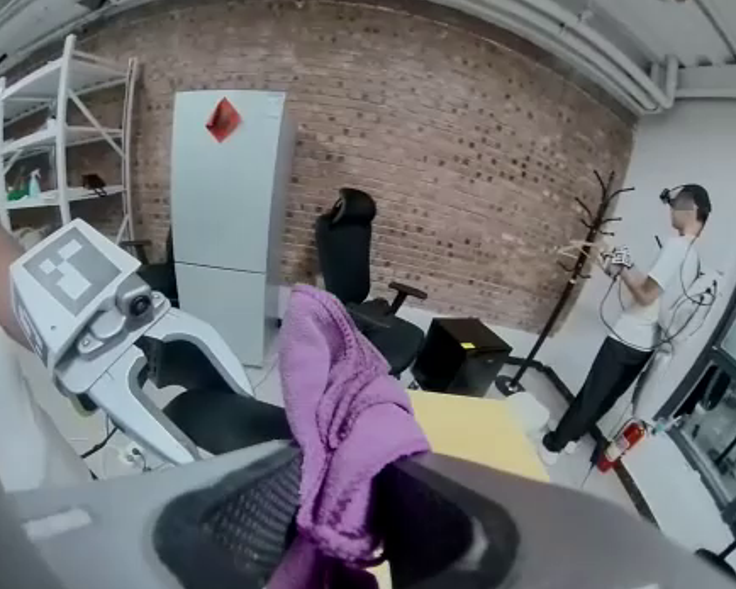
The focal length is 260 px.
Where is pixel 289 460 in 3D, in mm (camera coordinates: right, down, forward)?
(-27, 59, 77)

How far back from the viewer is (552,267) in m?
1.974

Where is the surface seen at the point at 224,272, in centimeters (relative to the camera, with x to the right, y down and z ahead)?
(-73.6, -12.7, 120.1)

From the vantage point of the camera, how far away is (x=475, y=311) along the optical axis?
82.81 inches

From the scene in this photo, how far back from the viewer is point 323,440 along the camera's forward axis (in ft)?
0.286

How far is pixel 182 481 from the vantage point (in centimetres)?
5.0

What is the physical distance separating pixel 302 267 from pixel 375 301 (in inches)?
26.51

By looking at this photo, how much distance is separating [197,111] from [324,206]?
96.6 centimetres

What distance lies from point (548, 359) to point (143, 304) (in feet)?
9.901

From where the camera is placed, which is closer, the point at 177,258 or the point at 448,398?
the point at 448,398

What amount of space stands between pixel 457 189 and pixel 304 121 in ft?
3.609

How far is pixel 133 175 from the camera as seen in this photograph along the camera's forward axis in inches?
56.74

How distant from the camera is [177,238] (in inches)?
42.92

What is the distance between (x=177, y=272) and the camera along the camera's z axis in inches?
45.58

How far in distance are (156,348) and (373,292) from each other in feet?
6.065

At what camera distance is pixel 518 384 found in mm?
1964

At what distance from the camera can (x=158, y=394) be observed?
3.639 ft

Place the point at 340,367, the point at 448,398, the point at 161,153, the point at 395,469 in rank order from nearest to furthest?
the point at 395,469 < the point at 340,367 < the point at 448,398 < the point at 161,153

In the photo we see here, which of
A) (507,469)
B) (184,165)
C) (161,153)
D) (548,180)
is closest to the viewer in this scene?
(507,469)

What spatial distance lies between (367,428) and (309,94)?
6.248ft

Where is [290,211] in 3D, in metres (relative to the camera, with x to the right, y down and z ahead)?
(-0.525, -0.587, 1.699)

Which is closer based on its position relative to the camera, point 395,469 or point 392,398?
point 395,469
